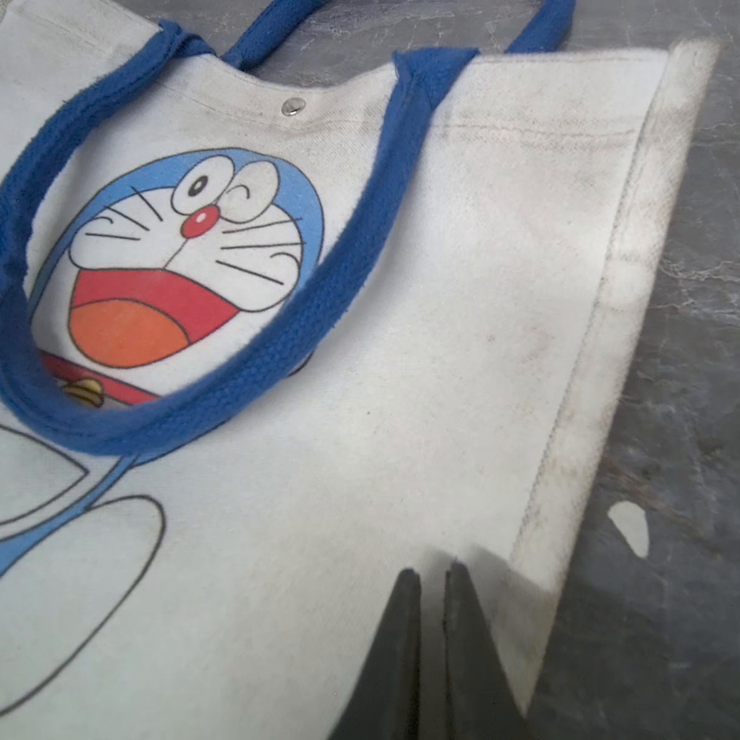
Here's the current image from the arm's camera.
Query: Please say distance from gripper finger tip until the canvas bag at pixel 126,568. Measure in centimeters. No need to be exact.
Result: 8 centimeters.
